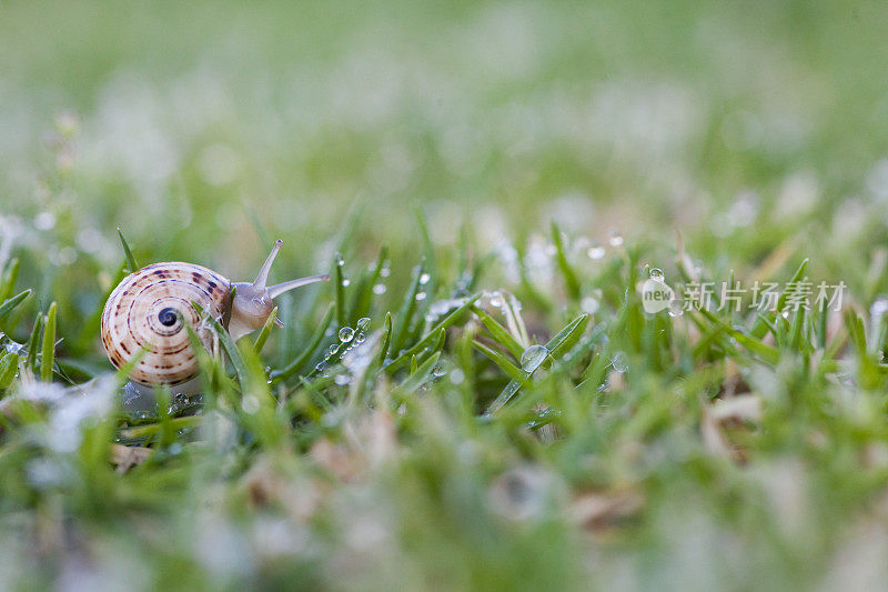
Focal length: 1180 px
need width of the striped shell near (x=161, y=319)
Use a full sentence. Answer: The span of the striped shell near (x=161, y=319) from edge to edge is 1.5 centimetres.
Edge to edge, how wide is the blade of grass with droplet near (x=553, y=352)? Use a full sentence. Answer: The estimated width of the blade of grass with droplet near (x=553, y=352) is 0.2 centimetres.
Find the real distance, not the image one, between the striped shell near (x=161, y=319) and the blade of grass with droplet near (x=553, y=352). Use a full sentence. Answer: The estimated distance from the blade of grass with droplet near (x=553, y=352) to the striped shell near (x=161, y=319) is 4.6 centimetres.
